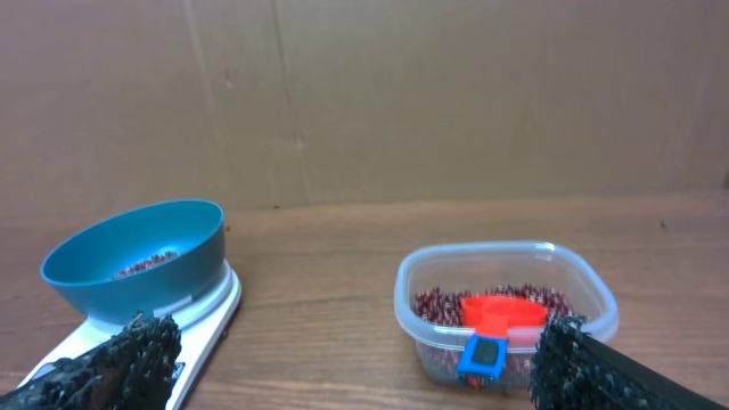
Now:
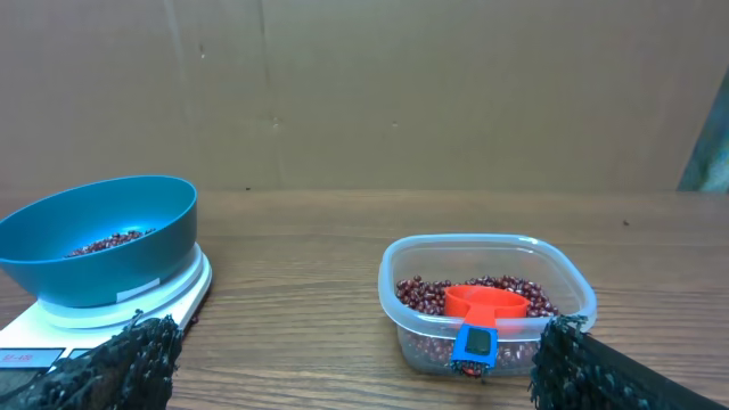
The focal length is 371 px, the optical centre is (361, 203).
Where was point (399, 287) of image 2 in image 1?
[417, 299]
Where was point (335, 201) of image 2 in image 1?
[359, 215]
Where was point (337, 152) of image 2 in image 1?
[360, 167]
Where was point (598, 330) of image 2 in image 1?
[628, 340]
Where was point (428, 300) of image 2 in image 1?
[448, 311]
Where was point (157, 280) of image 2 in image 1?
[190, 297]
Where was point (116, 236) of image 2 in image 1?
[155, 257]
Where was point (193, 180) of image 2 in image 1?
[223, 202]
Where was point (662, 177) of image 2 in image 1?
[704, 173]
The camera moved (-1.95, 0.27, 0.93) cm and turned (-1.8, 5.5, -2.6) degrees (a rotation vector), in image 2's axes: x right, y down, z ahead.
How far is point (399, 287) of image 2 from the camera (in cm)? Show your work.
Same point in image 1: (417, 299)
Lens distortion: small
Corrected for the turn = (417, 299) rotated by (1.8, -5.5, 2.6) degrees = (377, 287)
Disparity in x = 377 − 399 = -22 px
Pixels from centre = 377 − 361 = 16 px
Depth = (focal length × move right − pixels from centre × move ahead) ÷ disparity = (371 × (-1.95) − 16 × 0.93) ÷ (-22) = (-723.45 − 14.88) ÷ (-22) = -738.33 ÷ (-22) = 33.6 cm
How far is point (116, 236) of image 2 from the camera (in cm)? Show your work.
Same point in image 1: (155, 257)
Lens distortion: small
Corrected for the turn = (155, 257) rotated by (1.8, -5.5, 2.6) degrees = (104, 237)
Disparity in x = 104 − 116 = -12 px
Pixels from centre = 104 − 361 = -257 px
Depth = (focal length × move right − pixels from centre × move ahead) ÷ disparity = (371 × (-1.95) − (-257) × 0.93) ÷ (-12) = (-723.45 − (-239.01)) ÷ (-12) = -484.44 ÷ (-12) = 40.4 cm
